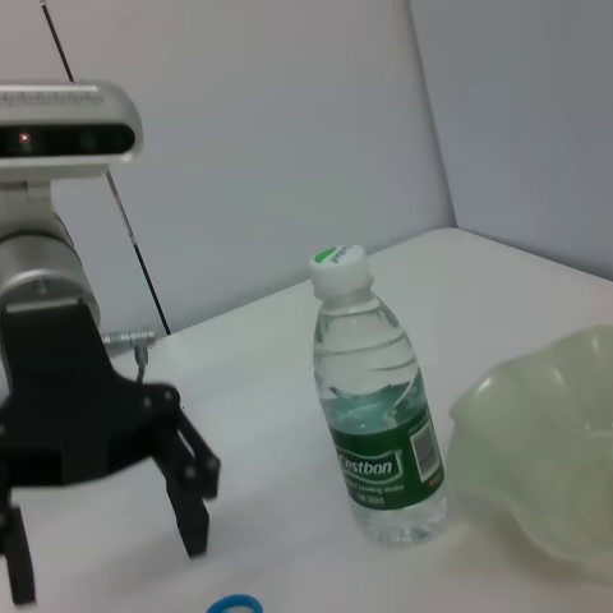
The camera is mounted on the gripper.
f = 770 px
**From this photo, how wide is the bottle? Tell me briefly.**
Maybe 5.8 cm.

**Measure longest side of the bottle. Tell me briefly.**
18.0 cm.

